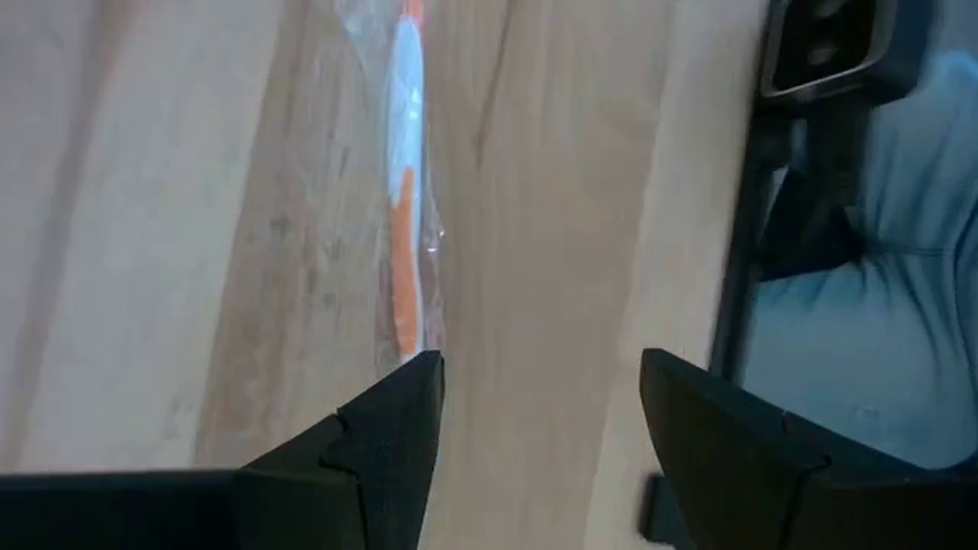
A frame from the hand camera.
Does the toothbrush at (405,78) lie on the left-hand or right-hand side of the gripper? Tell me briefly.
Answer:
My answer: left.
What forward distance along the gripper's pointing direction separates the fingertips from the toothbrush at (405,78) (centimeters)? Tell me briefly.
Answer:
8.9 cm.
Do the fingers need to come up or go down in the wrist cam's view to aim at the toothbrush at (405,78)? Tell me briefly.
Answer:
Up.
